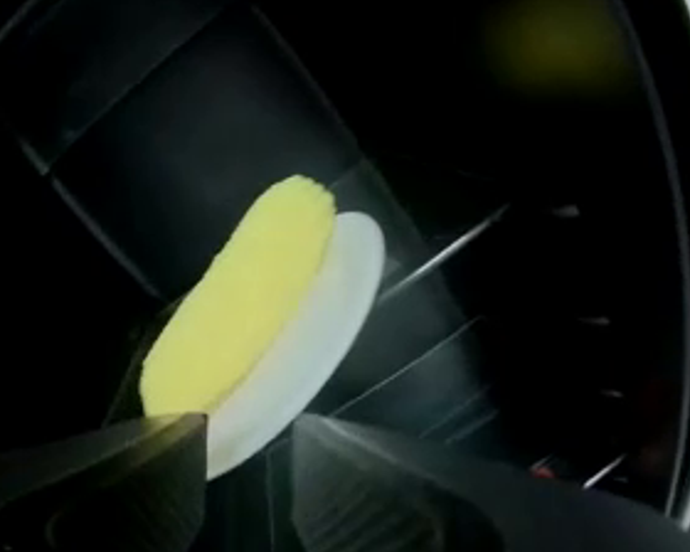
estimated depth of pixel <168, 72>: 29.8 centimeters
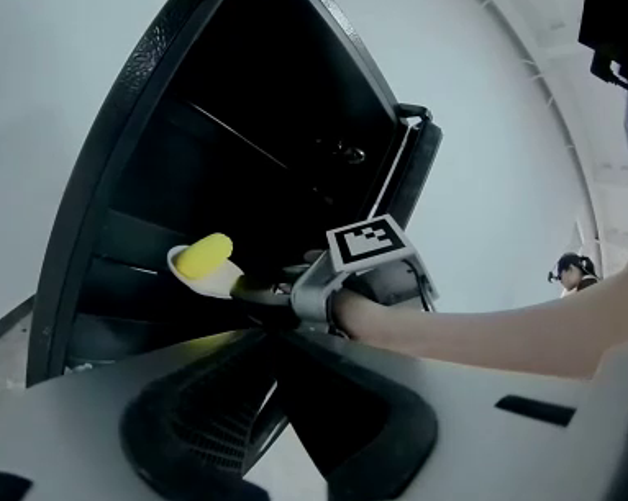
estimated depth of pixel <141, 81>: 11.7 centimeters
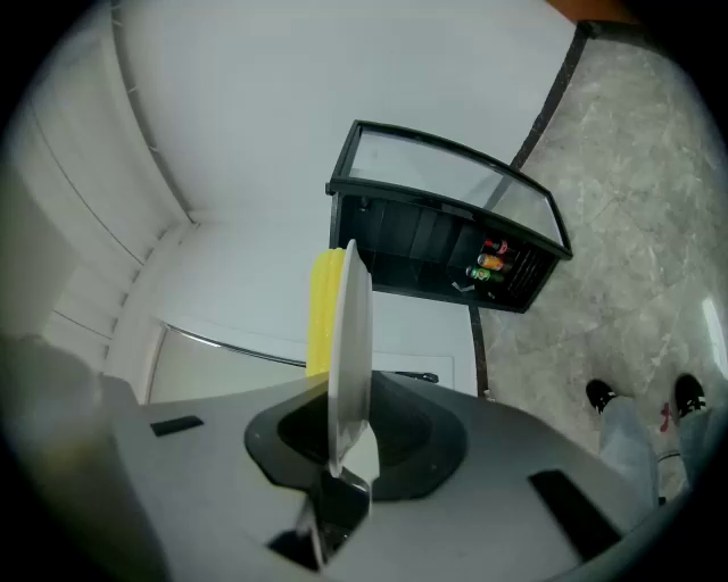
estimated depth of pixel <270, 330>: 97.4 centimeters
